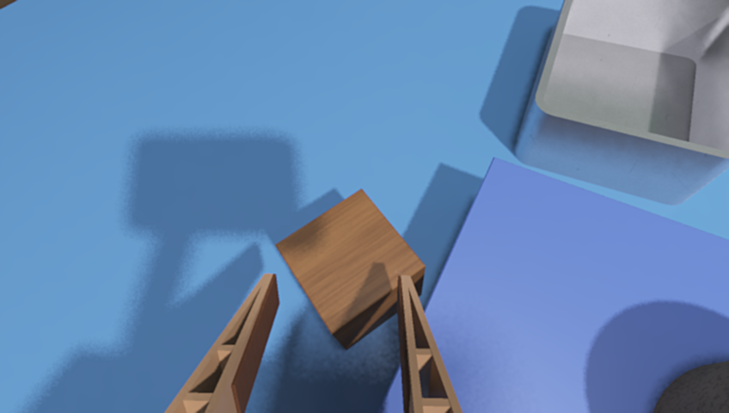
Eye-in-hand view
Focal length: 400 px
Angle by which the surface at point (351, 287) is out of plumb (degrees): 90
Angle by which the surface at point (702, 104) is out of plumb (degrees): 0
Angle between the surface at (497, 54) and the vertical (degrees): 90
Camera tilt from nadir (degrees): 28
